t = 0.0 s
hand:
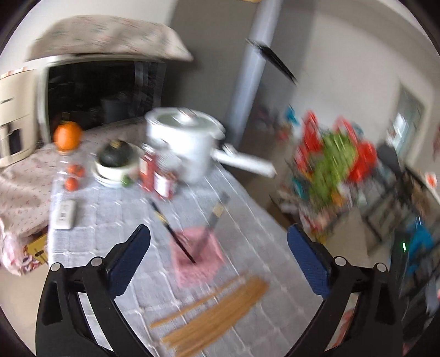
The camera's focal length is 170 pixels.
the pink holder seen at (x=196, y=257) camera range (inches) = 10
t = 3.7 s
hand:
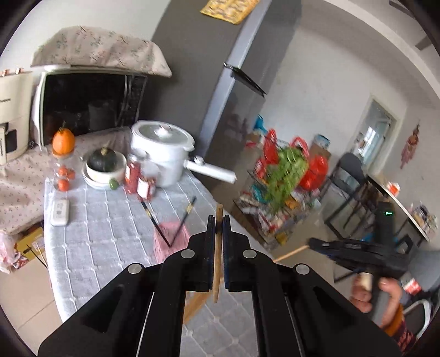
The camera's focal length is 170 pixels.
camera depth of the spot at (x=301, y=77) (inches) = 87
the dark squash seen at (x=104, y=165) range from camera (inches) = 18
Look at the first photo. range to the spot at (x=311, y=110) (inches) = 89
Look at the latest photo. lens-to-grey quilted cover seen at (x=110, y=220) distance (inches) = 16
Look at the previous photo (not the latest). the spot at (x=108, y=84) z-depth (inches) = 15
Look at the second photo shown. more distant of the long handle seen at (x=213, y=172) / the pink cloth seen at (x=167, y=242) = long handle
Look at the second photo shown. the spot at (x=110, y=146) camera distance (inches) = 25
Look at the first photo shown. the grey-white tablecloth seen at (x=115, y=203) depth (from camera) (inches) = 15
